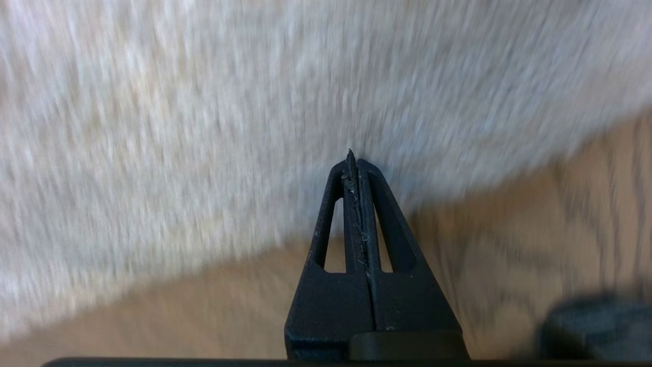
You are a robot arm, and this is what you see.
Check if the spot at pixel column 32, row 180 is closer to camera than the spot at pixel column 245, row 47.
no

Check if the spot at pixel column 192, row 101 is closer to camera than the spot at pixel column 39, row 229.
yes

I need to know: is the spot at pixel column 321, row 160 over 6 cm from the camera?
yes

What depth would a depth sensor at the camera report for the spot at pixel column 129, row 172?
roughly 13.3 cm

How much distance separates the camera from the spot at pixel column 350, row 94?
roughly 11.9 cm

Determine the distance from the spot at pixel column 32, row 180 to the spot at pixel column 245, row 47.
roughly 10.3 cm

